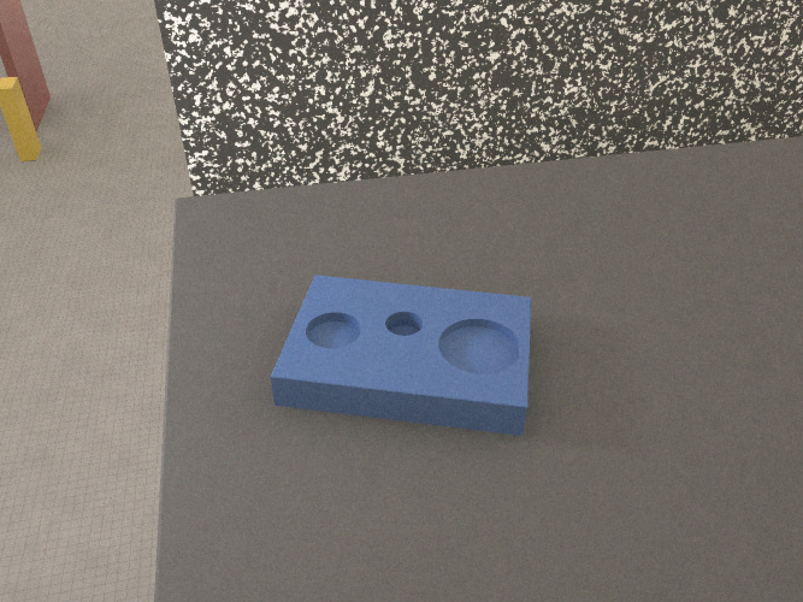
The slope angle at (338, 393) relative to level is 90°.
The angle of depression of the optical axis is 38°.
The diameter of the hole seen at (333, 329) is 4 centimetres.
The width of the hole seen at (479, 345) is 5 centimetres.
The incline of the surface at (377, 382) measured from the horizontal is 1°.
